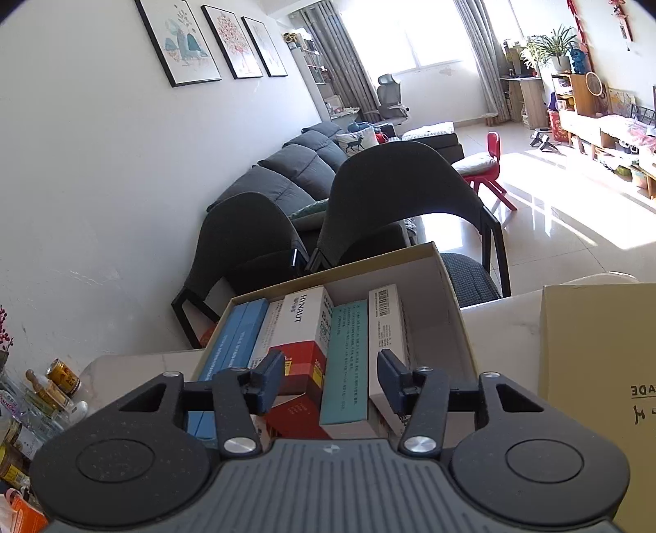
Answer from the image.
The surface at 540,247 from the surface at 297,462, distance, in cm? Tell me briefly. About 177.9 centimetres apart.
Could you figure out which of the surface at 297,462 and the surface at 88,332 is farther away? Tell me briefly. I think the surface at 88,332.
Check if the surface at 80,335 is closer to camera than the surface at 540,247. yes
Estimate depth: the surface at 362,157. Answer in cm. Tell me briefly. 84.0 centimetres from the camera.
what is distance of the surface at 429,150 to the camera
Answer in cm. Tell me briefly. Around 78.6 centimetres.
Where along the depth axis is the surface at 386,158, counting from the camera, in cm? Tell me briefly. It's about 82.2 centimetres away.
